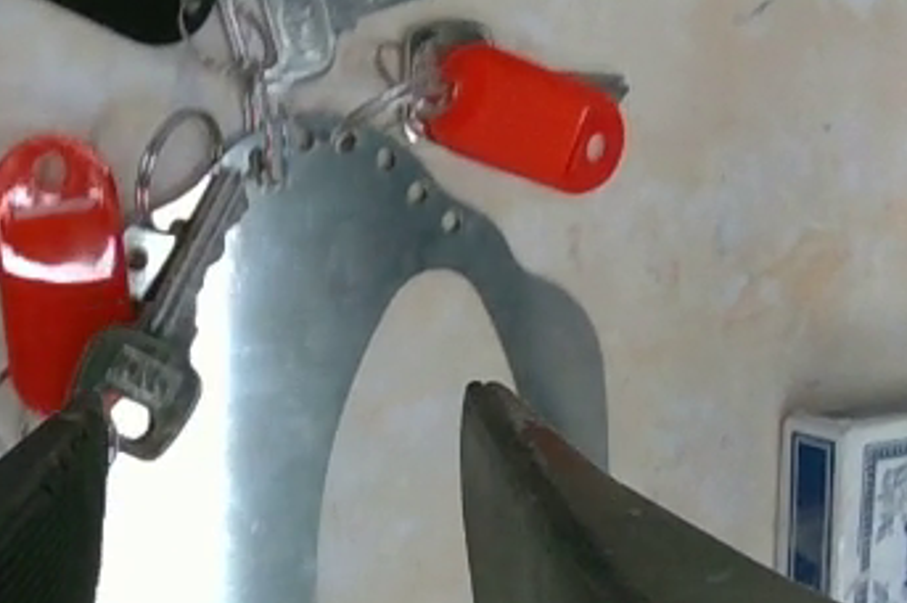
Operator: To swap the red-tagged key seen at x=51, y=197 and the red tag seen at x=532, y=122, which way should someone at the camera slide the red-tagged key seen at x=51, y=197, left or right? Format: JSON
Robot: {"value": "right"}
Operator: If a divider were set up midway between the red tag seen at x=532, y=122 and the red-tagged key seen at x=51, y=197, which compartment would the red-tagged key seen at x=51, y=197 end up in, from the camera's view: right or left? Format: JSON
Robot: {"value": "left"}
